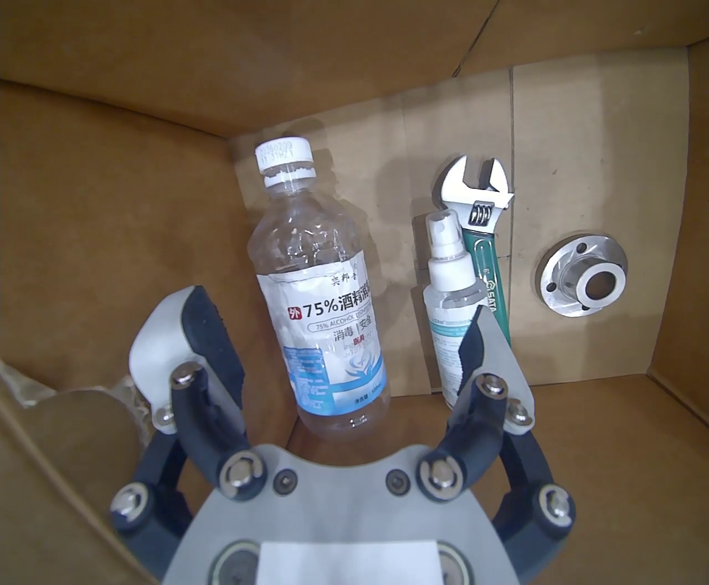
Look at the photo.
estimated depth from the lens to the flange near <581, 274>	6.4 in
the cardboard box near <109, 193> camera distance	4.1 in
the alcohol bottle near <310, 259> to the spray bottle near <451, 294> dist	3.7 in
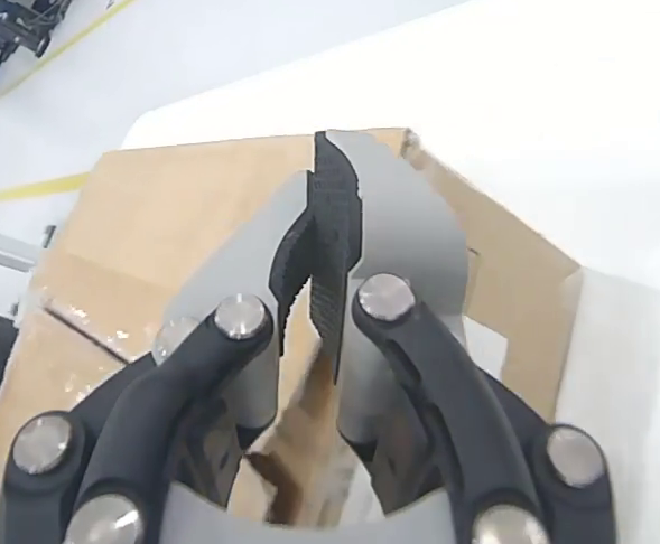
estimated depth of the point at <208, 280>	3.8 in
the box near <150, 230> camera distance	11.6 in
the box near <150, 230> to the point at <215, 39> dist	87.3 in
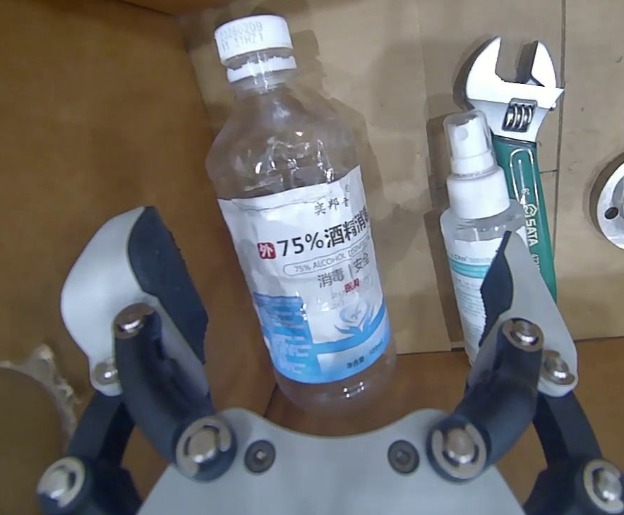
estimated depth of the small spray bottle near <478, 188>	6.0 in
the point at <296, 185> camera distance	5.3 in
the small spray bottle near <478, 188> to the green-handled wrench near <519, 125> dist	1.5 in
